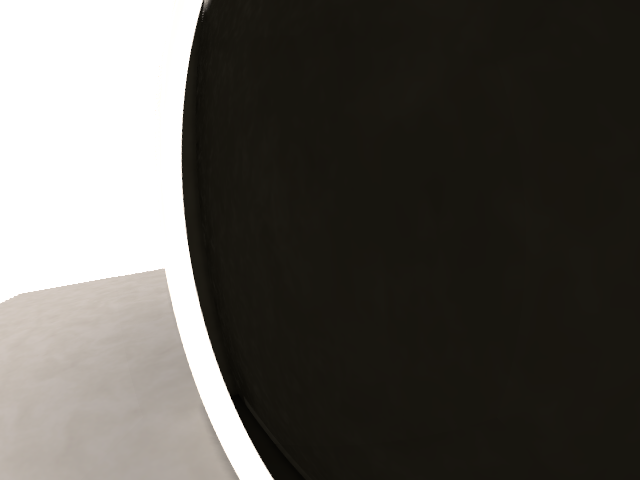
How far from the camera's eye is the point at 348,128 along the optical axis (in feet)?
0.913

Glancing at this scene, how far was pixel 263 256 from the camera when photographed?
0.531m

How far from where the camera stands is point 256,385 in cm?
80.0

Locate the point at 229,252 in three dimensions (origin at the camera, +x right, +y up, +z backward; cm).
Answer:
(-27.1, -3.7, -75.4)

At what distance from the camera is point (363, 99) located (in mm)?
252

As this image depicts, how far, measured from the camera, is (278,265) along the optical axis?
477 millimetres

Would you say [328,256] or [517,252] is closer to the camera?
[517,252]

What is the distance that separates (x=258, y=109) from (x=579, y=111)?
50.3 cm

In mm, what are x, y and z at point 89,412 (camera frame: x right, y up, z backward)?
(-1260, -943, -805)

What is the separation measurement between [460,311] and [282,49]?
464mm

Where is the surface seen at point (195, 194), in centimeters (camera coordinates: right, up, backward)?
(-56.1, 20.5, -107.9)

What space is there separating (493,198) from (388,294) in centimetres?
14.7

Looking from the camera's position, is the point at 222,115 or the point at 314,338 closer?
the point at 314,338

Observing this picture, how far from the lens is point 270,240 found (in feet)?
1.610

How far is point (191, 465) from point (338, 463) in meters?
0.704

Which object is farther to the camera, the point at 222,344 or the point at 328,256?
the point at 222,344

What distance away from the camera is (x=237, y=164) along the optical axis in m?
0.597

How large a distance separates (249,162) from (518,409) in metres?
0.591

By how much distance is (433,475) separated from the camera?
0.725 feet

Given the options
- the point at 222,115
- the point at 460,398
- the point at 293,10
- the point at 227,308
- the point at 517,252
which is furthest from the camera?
the point at 227,308

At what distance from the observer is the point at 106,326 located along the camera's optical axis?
6.867 feet

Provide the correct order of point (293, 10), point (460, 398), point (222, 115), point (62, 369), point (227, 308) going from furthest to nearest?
point (62, 369)
point (227, 308)
point (222, 115)
point (293, 10)
point (460, 398)

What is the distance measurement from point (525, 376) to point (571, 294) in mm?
78
